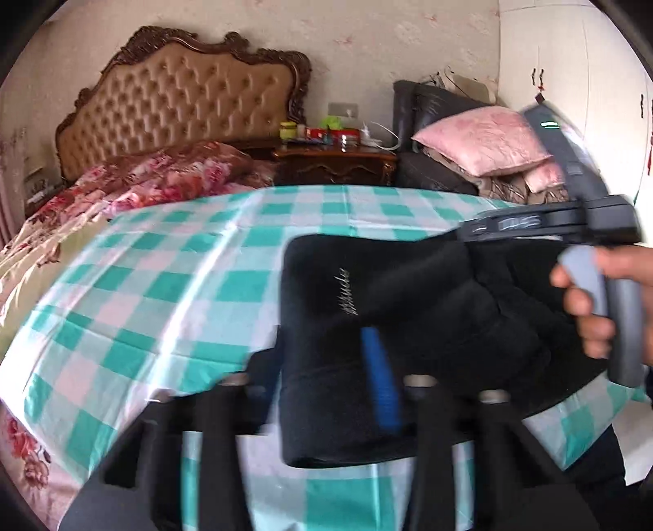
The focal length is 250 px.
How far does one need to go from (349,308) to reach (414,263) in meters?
0.08

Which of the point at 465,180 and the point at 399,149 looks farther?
the point at 399,149

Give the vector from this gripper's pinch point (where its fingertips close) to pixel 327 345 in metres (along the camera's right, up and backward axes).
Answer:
(0.000, -0.015, -0.032)

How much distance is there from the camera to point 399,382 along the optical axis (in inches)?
3.09

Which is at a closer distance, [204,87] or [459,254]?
[459,254]

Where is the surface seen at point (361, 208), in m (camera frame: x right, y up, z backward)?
(0.062, 0.113, -0.453)

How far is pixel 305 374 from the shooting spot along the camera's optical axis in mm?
143

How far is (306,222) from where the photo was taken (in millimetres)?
405

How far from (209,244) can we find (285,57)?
4.193ft

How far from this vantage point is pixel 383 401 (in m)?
0.07

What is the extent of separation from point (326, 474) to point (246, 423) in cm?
10.9

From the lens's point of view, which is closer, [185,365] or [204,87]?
[185,365]

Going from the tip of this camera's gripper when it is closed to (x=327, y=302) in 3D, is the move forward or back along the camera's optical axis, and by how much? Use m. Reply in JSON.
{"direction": "forward", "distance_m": 0.068}

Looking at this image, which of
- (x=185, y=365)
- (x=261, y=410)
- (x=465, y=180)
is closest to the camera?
(x=261, y=410)

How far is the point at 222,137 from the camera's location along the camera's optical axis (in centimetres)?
121.9

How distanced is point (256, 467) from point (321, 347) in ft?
0.32

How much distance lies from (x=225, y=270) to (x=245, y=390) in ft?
0.83

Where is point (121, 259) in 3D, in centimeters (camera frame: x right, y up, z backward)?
(-34.2, 1.7, -31.2)

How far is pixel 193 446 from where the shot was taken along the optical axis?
0.13m

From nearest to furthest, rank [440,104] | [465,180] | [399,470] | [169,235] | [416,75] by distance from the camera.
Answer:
[399,470] < [169,235] < [465,180] < [440,104] < [416,75]

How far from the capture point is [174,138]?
117.7 centimetres

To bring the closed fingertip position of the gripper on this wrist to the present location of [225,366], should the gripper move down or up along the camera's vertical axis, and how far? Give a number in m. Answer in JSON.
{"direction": "down", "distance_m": 0.047}

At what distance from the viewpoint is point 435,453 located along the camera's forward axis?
46 mm

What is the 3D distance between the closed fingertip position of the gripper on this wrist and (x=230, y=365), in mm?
113

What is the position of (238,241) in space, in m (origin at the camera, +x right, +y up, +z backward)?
(-0.134, 0.043, -0.361)

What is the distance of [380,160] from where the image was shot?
1064 millimetres

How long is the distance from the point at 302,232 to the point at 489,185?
28.39 inches
